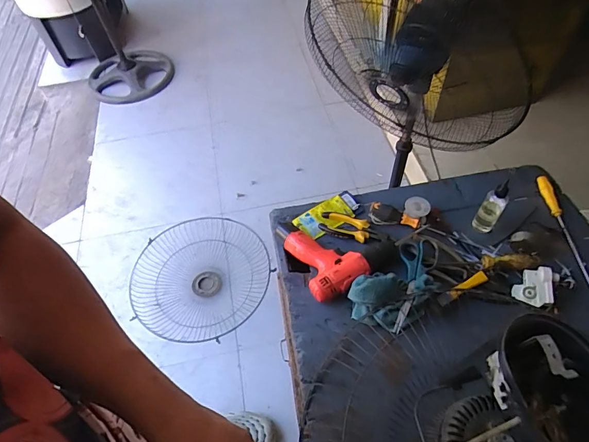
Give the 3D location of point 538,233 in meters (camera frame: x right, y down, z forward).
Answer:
(0.492, 0.025, 0.789)

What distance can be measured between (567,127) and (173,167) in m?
1.790

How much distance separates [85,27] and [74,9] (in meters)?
0.117

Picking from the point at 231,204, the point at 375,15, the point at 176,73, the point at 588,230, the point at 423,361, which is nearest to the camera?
the point at 423,361

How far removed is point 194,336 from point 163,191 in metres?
0.794

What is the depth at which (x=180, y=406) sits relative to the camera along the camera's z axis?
34.6 centimetres

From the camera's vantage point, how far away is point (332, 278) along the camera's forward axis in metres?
0.729

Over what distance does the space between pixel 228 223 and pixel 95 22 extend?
1582mm

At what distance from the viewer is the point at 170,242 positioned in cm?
164.7

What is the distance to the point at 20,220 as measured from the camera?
36.3 centimetres

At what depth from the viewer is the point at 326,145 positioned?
2009mm

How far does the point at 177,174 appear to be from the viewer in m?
1.992

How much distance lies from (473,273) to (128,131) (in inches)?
79.70

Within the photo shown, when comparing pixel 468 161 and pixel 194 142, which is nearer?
pixel 468 161

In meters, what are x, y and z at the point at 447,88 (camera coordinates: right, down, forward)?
(0.691, -0.598, 1.763)

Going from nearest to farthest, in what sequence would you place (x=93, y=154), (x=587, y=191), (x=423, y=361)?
1. (x=423, y=361)
2. (x=587, y=191)
3. (x=93, y=154)

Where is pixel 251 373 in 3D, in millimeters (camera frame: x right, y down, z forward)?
(-147, 519, 1333)

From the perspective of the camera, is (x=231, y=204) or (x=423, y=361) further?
(x=231, y=204)

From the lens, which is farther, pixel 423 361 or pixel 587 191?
pixel 587 191

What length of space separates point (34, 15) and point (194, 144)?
1232 millimetres

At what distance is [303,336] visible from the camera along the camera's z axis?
2.373 feet

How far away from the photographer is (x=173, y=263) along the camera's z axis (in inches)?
63.62

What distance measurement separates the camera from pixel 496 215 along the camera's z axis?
0.778 m
